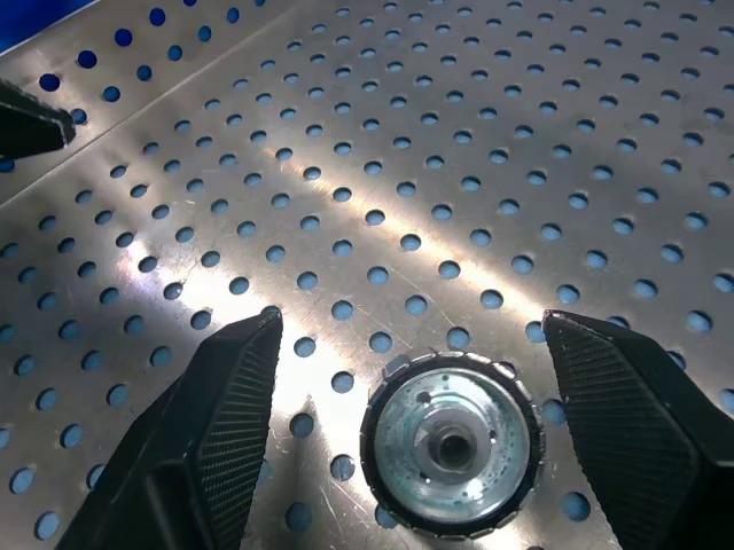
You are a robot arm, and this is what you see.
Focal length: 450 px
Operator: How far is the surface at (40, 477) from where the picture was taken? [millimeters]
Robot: 130 mm
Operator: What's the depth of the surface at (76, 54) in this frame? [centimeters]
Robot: 17.4 cm
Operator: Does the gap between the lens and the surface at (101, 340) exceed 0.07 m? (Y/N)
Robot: Y
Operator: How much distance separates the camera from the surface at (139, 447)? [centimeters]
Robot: 6.1 cm
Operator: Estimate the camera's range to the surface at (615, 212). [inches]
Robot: 6.4 in
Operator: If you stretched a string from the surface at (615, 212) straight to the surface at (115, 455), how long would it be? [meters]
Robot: 0.169 m
